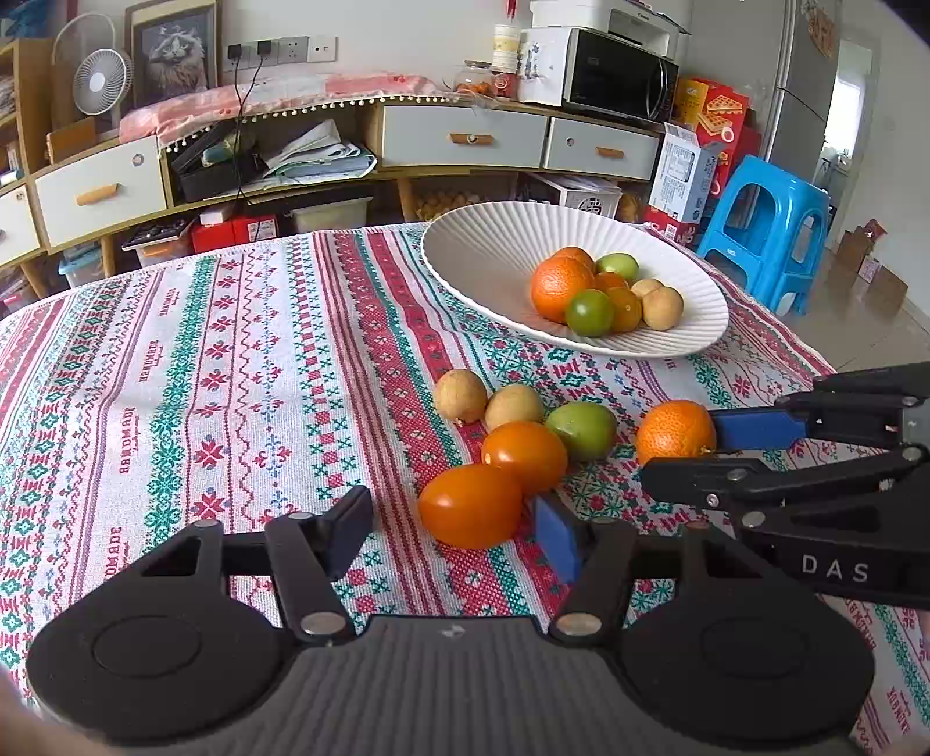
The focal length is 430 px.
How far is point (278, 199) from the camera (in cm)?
94.8
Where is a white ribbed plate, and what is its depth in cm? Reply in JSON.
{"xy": [465, 233], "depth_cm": 30.2}
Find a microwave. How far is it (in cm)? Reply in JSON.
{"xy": [616, 76], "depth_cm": 95.3}
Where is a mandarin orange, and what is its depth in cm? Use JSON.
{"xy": [674, 434], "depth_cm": 15.7}
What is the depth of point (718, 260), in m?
1.28
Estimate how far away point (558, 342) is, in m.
0.20
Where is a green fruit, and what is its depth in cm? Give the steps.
Position in the image: (581, 429)
Opposite edges: (567, 403), (606, 457)
Apparent size = √((606 - 567)² + (457 - 403)²) = 67 px
Actual size ≈ 3.1 cm
Depth = focal length · actual size / apparent size = 430 · 3.1 / 67 = 19.9 cm
